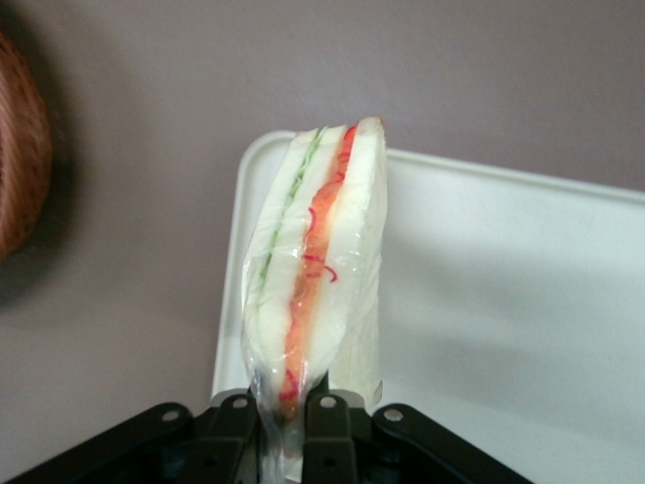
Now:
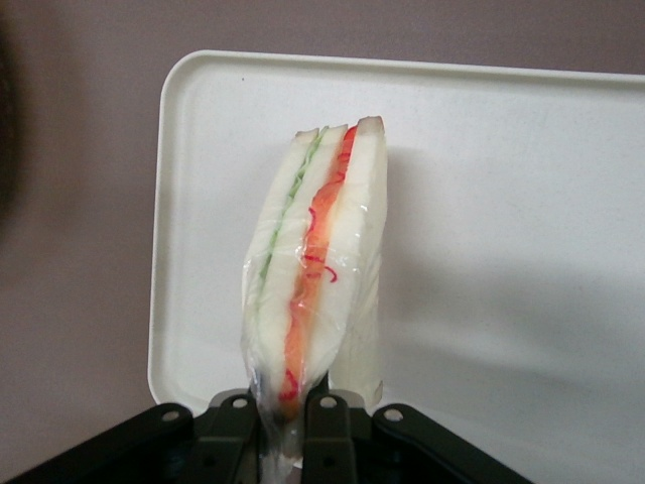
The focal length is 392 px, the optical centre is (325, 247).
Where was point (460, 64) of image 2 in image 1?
[523, 166]
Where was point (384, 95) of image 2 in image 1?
[455, 186]
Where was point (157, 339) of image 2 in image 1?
[220, 385]
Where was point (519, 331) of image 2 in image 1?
[558, 388]
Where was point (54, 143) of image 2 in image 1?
[114, 195]
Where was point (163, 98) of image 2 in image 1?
[243, 169]
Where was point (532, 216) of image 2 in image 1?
[576, 297]
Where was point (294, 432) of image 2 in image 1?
moved
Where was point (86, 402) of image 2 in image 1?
hidden
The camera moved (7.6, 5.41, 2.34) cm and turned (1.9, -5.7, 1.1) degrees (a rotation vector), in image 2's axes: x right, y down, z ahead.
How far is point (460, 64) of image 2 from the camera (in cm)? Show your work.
In image 1: (523, 166)
Lens distortion: small
Without the rotation = (523, 166) rotated by (-1.9, 5.7, -1.1) degrees = (572, 171)
Parallax in x = 572 - 460 = 112 px
Pixels from centre = 572 - 325 = 247 px
Depth = (focal length * move right - pixels from centre * move ahead) / parallax = (392 * 7.6 - 247 * 2.34) / 112 = (2979.2 - 577.98) / 112 = 2401.22 / 112 = 21.4 cm
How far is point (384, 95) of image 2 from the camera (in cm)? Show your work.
In image 1: (455, 186)
Lens distortion: small
Without the rotation = (455, 186) rotated by (-1.9, 5.7, -1.1) degrees = (498, 194)
Parallax in x = 498 - 384 = 114 px
Pixels from centre = 498 - 325 = 173 px
Depth = (focal length * move right - pixels from centre * move ahead) / parallax = (392 * 7.6 - 173 * 2.34) / 114 = (2979.2 - 404.82) / 114 = 2574.38 / 114 = 22.6 cm
